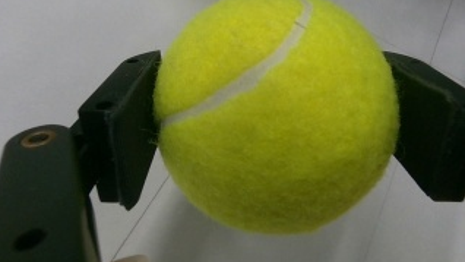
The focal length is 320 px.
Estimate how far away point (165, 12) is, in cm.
17.7
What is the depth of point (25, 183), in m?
0.060
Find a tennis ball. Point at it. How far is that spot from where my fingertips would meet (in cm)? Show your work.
Where the fingertips would meet: pixel (262, 87), depth: about 10.8 cm
Tennis ball: pixel (275, 97), depth: about 7.3 cm
Ahead = object depth - fingertip depth = 7.3 - 10.8 = -3.5 cm
Right of the fingertips: about 0.1 cm
Down from the fingertips: about 0.4 cm
Total distance = sqrt(ahead^2 + right^2 + down^2) = sqrt((-3.5)^2 + 0.1^2 + 0.4^2) = 3.5 cm
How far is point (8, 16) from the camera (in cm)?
16.2
